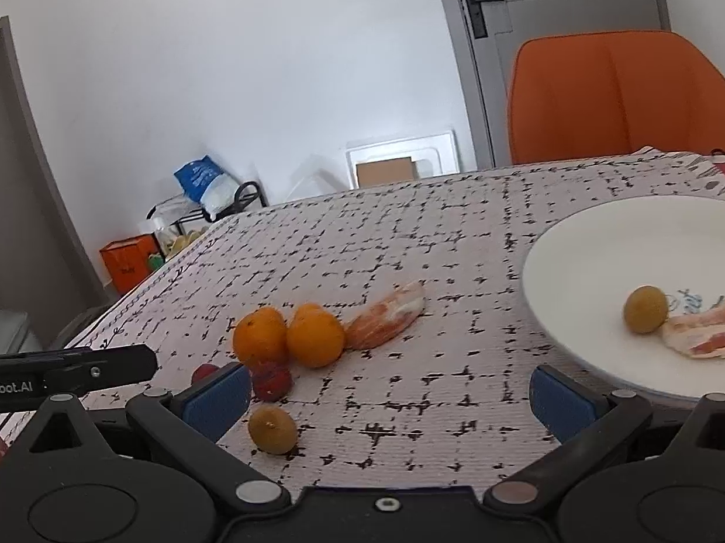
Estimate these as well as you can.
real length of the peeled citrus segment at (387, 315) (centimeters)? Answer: Roughly 6.2 centimeters
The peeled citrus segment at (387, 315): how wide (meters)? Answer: Roughly 0.026 meters
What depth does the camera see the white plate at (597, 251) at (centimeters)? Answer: Roughly 27.3 centimeters
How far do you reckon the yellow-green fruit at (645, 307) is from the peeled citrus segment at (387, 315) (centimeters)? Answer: Roughly 15.8 centimeters
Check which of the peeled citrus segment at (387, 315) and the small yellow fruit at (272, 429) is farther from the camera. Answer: The peeled citrus segment
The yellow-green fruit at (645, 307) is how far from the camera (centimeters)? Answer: Roughly 20.6 centimeters
